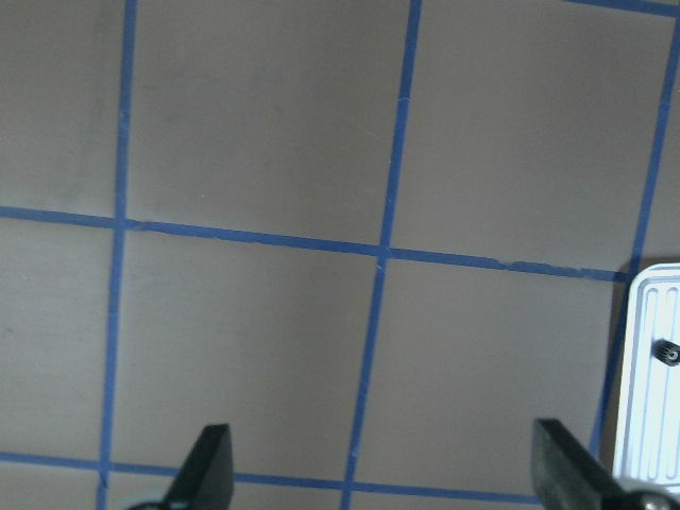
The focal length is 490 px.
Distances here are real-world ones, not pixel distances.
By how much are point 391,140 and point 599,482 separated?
0.362 meters

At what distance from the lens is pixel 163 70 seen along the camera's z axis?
0.421 metres

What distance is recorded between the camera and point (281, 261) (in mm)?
452

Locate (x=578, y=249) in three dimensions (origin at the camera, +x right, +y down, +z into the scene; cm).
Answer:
(22.1, -0.6, 46.2)

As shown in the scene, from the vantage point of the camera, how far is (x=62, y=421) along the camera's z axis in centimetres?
47.0

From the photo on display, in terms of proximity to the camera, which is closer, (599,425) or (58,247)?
(58,247)

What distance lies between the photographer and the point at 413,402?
1.576 ft

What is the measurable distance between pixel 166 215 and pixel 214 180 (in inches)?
2.11

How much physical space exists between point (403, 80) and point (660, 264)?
29.4 cm

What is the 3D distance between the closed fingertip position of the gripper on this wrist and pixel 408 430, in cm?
34.9

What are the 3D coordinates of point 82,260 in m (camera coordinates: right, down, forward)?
(-0.234, 0.005, 0.445)

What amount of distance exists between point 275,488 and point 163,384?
0.152m

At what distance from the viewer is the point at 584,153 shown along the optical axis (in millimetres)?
448

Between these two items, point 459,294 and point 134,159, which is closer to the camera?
point 134,159

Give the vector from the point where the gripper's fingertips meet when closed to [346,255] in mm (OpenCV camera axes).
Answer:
(-7, -57, 294)

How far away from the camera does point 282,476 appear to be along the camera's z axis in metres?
0.488

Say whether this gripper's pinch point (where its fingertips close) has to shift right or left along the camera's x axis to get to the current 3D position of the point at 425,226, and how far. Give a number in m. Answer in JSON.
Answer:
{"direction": "right", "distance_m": 0.064}

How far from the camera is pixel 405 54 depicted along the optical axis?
1.400 ft

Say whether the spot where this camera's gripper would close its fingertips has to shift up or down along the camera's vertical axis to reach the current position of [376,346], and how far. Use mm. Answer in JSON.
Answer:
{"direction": "down", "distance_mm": 30}

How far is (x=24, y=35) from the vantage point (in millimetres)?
412

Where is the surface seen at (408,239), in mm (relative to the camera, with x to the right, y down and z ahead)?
(61, -14, 454)

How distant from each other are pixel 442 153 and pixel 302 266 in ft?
0.532

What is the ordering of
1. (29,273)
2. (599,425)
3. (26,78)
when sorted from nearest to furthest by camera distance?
(26,78), (29,273), (599,425)

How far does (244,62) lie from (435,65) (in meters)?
0.164

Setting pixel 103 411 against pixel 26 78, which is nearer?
pixel 26 78

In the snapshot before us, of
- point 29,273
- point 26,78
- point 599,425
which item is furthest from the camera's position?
point 599,425

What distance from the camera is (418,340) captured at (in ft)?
1.543
